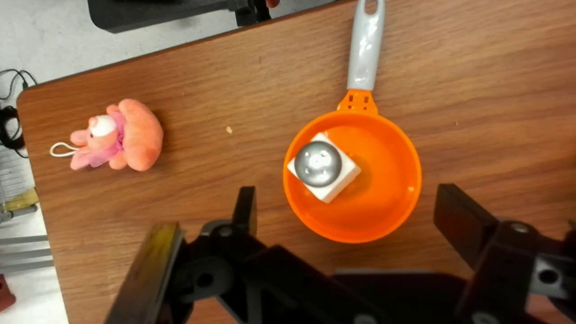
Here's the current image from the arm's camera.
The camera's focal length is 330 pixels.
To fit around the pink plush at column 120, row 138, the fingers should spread 5 centimeters.
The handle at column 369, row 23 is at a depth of 21 centimeters.
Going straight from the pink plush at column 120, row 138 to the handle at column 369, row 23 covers 20 centimeters.
